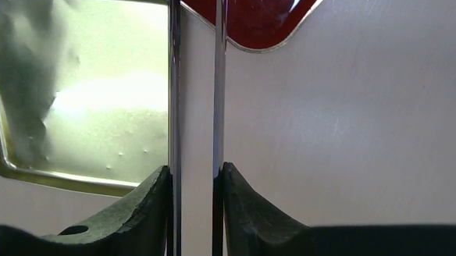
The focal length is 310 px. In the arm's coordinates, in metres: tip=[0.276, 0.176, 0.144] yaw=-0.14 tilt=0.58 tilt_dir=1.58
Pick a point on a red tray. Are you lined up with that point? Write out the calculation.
Red tray: pixel (265, 14)
Where the gripper would land: (215, 113)
Offset right in the picture ~ 0.037 m
Offset up in the picture ~ 0.078 m
Picture right, in the arm's axes = (cos(yaw), sin(yaw)) = (cos(-0.14), sin(-0.14)) = (0.990, -0.140)
Picture up, in the arm's axes = (-sin(yaw), cos(yaw)) = (0.140, 0.990)
Move = offset right * picture right + offset up * picture up = 0.037 * (0.990, -0.140) + 0.078 * (0.140, 0.990) = (0.048, 0.072) m
New position = tip + move = (0.276, 0.176) + (0.048, 0.072) = (0.324, 0.248) m
Length of the move = sqrt(0.048**2 + 0.072**2) = 0.087 m
Lined up (within 0.02 m)? 0.087 >= 0.02, so no
